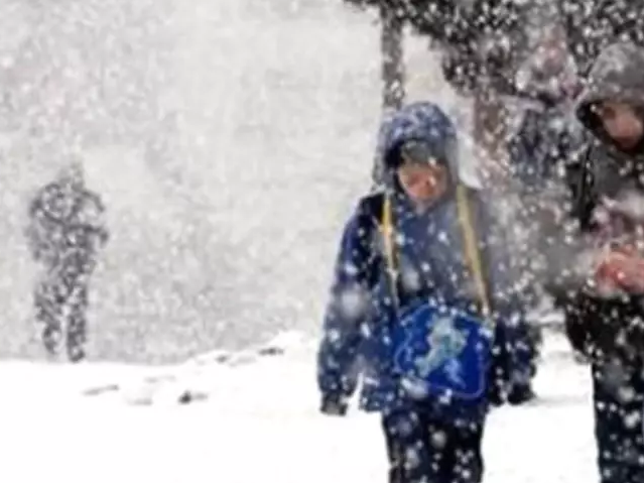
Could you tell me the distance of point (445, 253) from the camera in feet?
46.4

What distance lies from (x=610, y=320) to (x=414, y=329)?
0.54 metres

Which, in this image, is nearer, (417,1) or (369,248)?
(369,248)

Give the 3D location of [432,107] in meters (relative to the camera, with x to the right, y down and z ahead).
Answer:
(0.29, -0.35, 14.07)

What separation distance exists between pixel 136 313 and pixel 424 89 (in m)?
11.6

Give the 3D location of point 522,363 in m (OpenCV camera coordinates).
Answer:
(0.54, 0.33, 14.30)

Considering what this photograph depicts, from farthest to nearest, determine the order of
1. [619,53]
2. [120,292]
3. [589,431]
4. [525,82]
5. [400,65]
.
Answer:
[120,292]
[400,65]
[525,82]
[589,431]
[619,53]

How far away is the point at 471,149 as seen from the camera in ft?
119

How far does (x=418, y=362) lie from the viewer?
1410 cm

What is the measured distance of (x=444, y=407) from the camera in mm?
14215

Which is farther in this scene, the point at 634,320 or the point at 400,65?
the point at 400,65

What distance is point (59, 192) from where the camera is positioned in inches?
1524

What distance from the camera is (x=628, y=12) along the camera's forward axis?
98.8 feet

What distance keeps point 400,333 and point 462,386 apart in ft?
0.72

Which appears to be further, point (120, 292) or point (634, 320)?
point (120, 292)

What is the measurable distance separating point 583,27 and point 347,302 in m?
15.7

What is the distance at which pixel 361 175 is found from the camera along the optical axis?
79.4 m

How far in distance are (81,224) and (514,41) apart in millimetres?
8756

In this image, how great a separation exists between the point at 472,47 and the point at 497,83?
53 centimetres

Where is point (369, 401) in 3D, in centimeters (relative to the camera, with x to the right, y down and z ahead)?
(13, 43, 1430)

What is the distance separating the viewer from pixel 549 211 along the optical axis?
14483mm

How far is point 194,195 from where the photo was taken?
259ft

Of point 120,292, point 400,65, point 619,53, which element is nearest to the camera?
point 619,53
